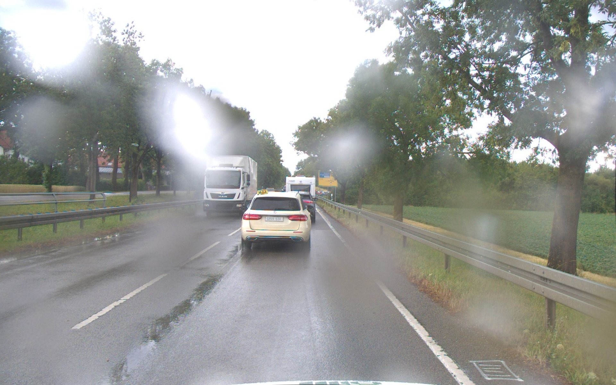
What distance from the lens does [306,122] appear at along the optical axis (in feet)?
221

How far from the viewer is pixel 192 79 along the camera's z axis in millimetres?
52651

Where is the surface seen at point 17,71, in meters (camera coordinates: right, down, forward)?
(-24.94, -9.49, 43.78)

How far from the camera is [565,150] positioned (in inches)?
445

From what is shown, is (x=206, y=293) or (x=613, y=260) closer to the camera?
(x=206, y=293)

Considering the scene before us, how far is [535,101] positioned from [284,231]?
6.52 metres

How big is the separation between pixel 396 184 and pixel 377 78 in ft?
17.9

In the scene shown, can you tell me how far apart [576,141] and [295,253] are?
22.9ft

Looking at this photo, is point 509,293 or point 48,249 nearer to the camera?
point 509,293

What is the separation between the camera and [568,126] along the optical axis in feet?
37.8

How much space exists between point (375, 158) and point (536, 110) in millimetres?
17333

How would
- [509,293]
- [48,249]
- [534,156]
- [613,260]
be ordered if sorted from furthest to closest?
[613,260] → [534,156] → [48,249] → [509,293]

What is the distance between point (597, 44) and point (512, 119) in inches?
195

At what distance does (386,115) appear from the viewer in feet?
85.8

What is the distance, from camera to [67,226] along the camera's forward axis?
671 inches

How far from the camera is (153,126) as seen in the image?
148 ft

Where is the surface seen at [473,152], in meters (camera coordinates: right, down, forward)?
(8.60, -1.90, 27.87)

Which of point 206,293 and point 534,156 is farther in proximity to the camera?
point 534,156

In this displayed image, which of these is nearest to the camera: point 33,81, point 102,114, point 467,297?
point 467,297

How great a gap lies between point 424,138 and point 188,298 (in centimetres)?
2079

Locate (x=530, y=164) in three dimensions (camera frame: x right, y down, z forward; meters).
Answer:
(6.85, -0.75, 16.34)

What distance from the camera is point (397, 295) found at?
304 inches

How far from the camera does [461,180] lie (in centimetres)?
3362
